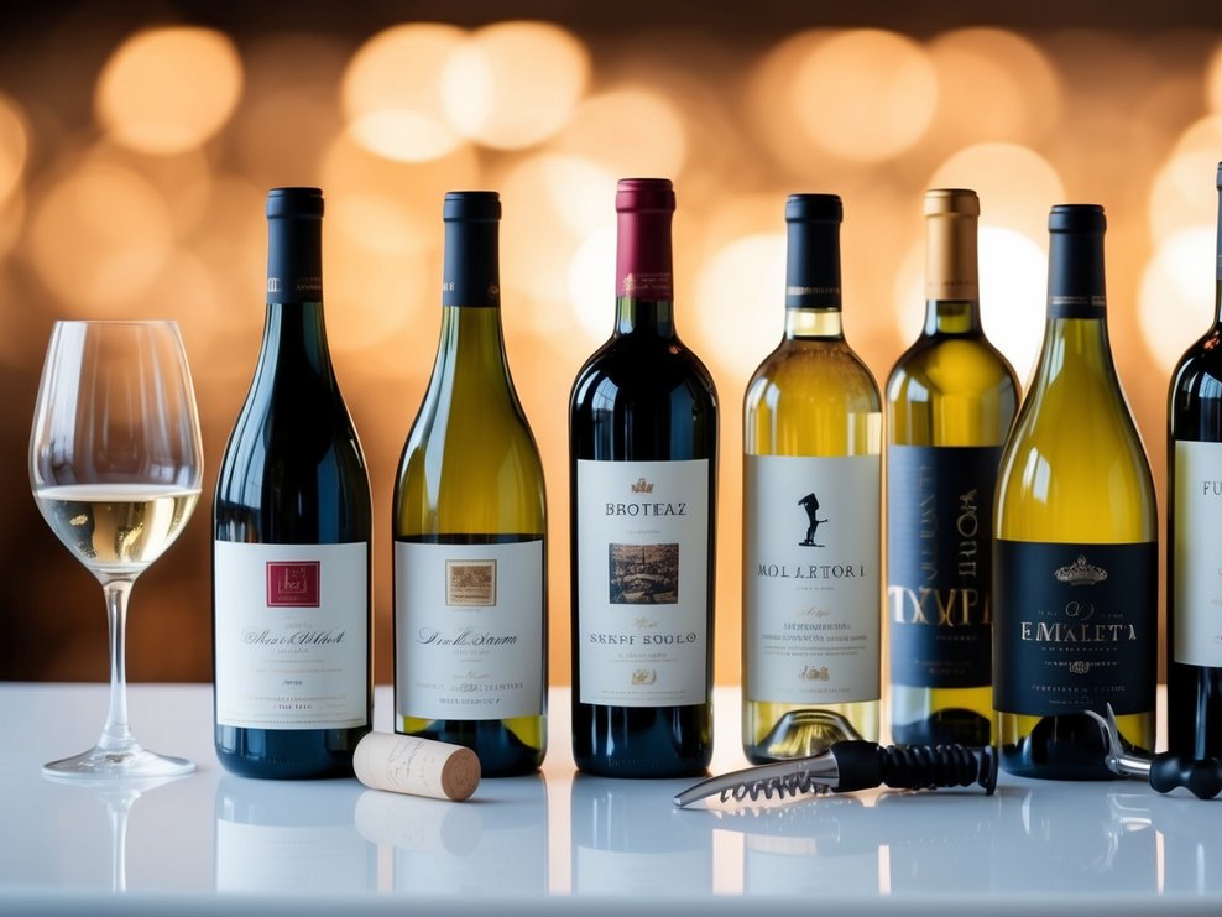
Not the length, the width: how wide is the wine glass located at (116, 486) in m? Number only. 0.09
Would the pale yellow wine bottle located at (473, 530) go between two walls 0.04 m apart? Write 1 for yes and 0 for no. 0
Longest visible extent of the wine glass located at (116, 486) in m? Number only. 0.23
how long is the thing, the bottle with dark blue label located at (944, 494)
Report lengths in m. Number only. 0.29
What depth does the camera see the wine glass located at (116, 486) at in m? Number only. 1.27
What's the span of the pale yellow wine bottle located at (473, 530) along its longest direction in m? Number only. 0.30
How far into the scene is the pale yellow wine bottle located at (473, 530), counting from the camera in m? Number only. 1.35
